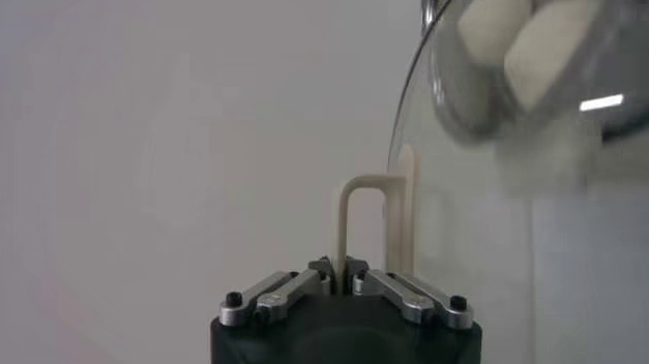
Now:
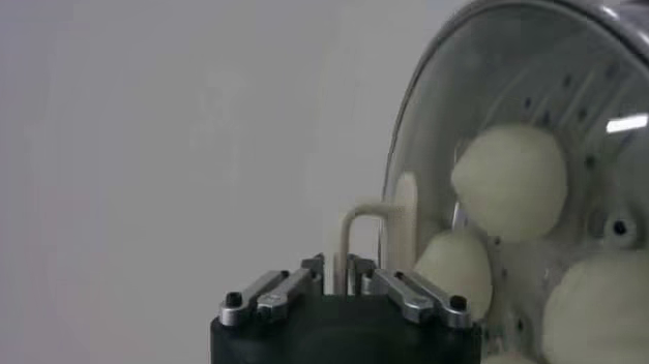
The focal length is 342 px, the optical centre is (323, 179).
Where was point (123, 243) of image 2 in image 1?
[182, 121]
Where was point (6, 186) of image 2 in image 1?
[82, 77]
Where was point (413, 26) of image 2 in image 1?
out of view
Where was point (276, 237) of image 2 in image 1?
[319, 102]
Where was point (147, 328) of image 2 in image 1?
[208, 195]
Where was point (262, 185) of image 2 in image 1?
[303, 56]
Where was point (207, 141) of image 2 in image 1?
[251, 21]
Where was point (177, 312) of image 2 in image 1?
[233, 179]
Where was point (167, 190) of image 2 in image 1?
[218, 70]
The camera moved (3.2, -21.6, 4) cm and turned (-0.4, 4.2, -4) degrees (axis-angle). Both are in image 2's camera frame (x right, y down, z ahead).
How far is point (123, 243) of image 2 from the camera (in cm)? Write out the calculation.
Match in image 1: (182, 121)
Lens distortion: small
With the camera's turn undone = (182, 121) rotated by (0.4, -4.2, 4) degrees = (156, 106)
Parallax in y = 106 - 243 = -137 px
Pixels from centre = 106 - 179 = -73 px
Depth = (focal length * move down - pixels from centre * move ahead) / parallax = (342 * (-21.6) - (-73) * 4) / (-137) = (-7387.2 - (-292)) / (-137) = -7095.2 / (-137) = 51.8 cm
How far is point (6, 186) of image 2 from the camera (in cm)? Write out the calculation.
Match in image 1: (82, 77)
Lens distortion: small
With the camera's turn undone = (82, 77) rotated by (0.4, -4.2, 4) degrees = (50, 50)
Parallax in y = 50 - 186 = -136 px
Pixels from centre = 50 - 179 = -129 px
Depth = (focal length * move down - pixels from centre * move ahead) / parallax = (342 * (-21.6) - (-129) * 4) / (-136) = (-7387.2 - (-516)) / (-136) = -6871.2 / (-136) = 50.5 cm
